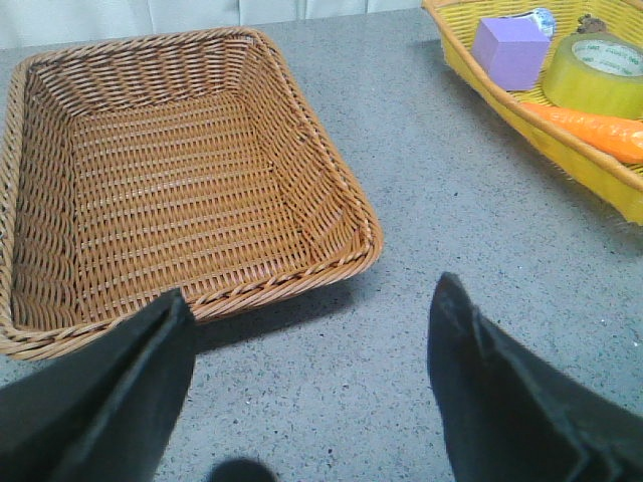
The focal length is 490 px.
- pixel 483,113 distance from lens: 21.6 inches
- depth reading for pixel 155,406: 3.6 inches
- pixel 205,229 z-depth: 15.7 inches
